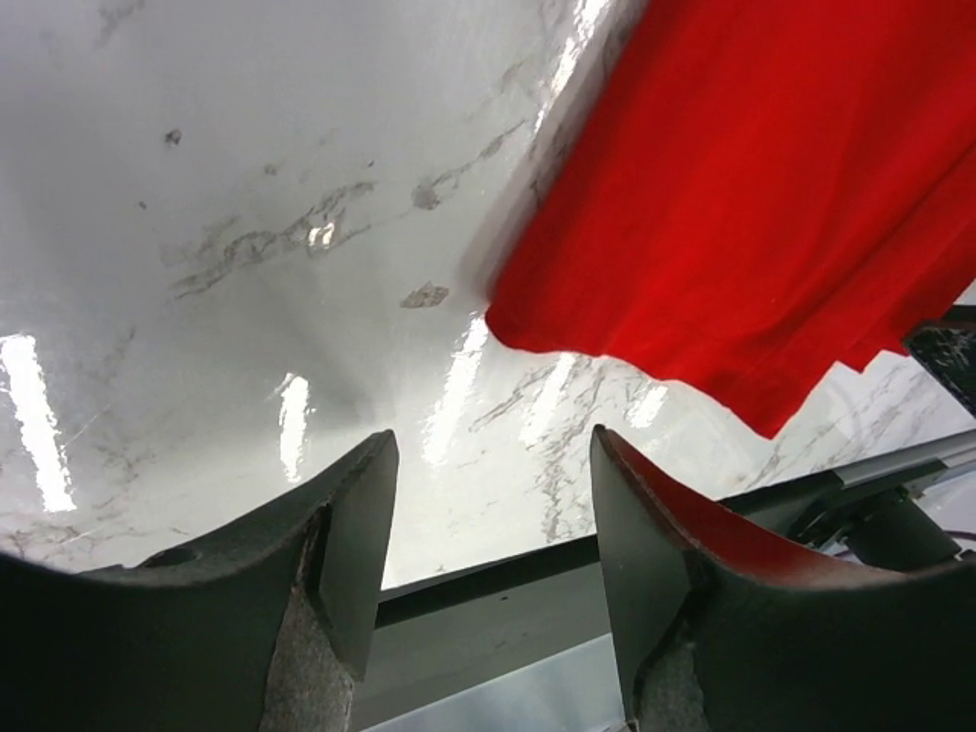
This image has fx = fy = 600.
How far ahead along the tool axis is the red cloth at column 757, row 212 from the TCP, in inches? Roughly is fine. 2
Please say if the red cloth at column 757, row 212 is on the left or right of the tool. right
